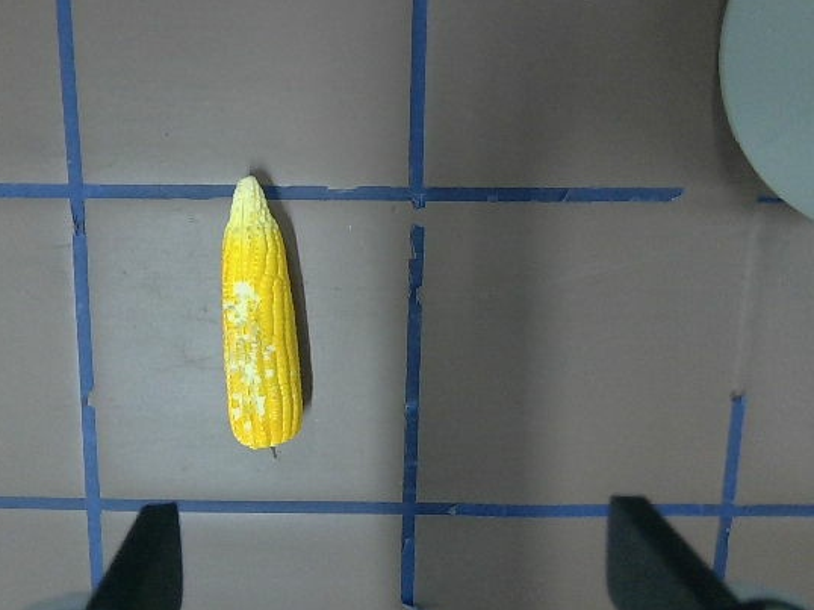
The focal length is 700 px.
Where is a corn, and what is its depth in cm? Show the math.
Pixel: (260, 351)
Endpoints: (247, 177), (268, 445)
Span in pixels = sqrt((268 - 247)^2 + (445 - 177)^2) = 269 px
Actual span: about 18.1 cm
Depth = focal length * actual span / span in pixels = 700 * 18.1 / 269 = 47.1 cm
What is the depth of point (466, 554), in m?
0.538
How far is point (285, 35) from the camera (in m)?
0.470
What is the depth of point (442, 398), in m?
0.515
